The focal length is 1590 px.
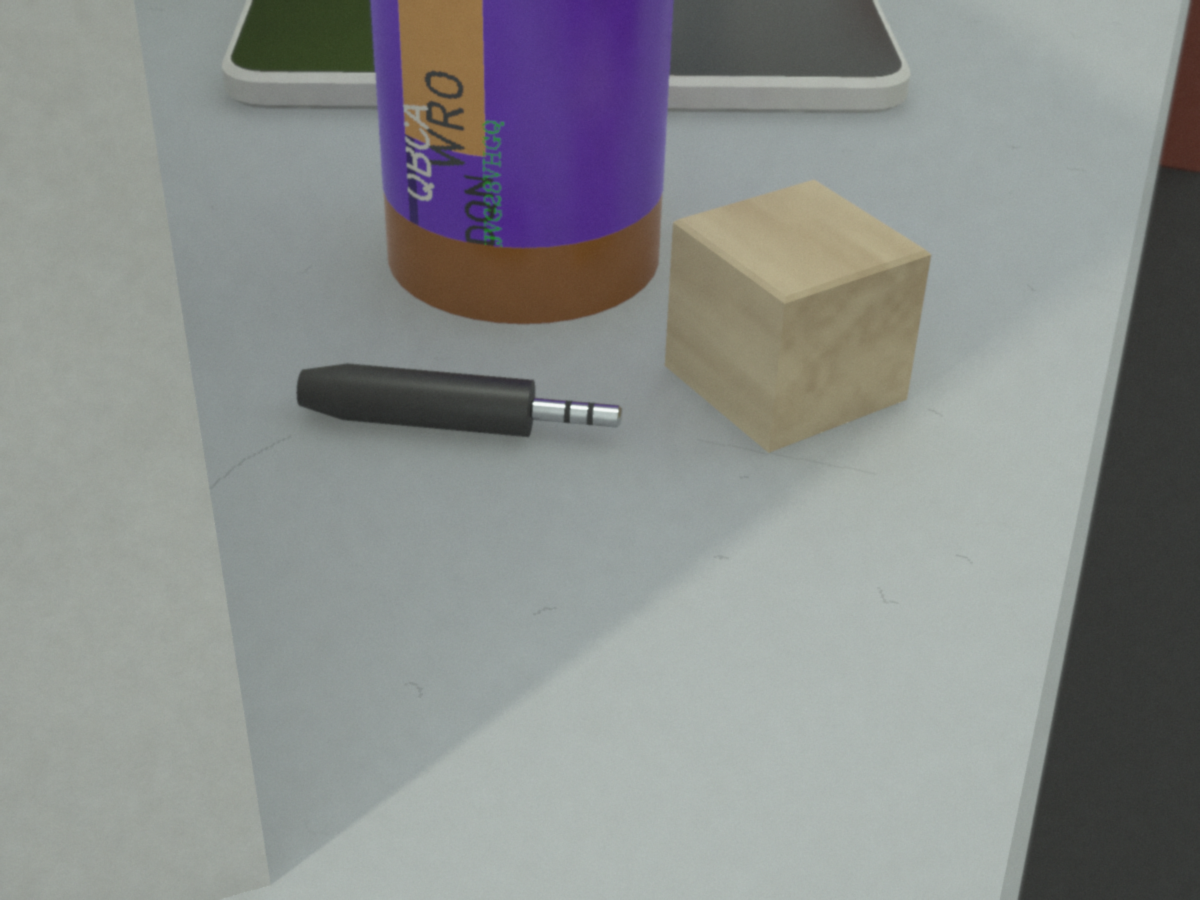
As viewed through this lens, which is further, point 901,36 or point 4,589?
point 901,36

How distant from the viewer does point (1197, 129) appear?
5.722 ft

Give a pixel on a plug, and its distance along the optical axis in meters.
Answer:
(440, 400), 0.241 meters

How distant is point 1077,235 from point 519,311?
0.363ft

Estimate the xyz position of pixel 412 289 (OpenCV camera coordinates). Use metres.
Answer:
(-0.033, -0.028, 0.278)

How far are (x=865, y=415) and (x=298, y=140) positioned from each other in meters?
0.141

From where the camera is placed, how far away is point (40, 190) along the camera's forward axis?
0.400 feet

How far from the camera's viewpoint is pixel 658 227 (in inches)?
11.12

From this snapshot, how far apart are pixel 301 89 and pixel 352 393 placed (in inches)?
4.64

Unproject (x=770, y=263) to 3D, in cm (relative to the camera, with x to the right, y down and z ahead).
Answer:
(2.5, -2.8, 23.5)

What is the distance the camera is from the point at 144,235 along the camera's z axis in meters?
0.127

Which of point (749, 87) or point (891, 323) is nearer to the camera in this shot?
point (891, 323)

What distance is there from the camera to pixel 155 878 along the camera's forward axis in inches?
6.67

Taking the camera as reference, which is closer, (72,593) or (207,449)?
(72,593)

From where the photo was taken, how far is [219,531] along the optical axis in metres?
0.226

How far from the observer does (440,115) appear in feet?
0.828

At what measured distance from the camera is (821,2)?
37.4 cm

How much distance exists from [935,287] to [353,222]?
0.109 metres
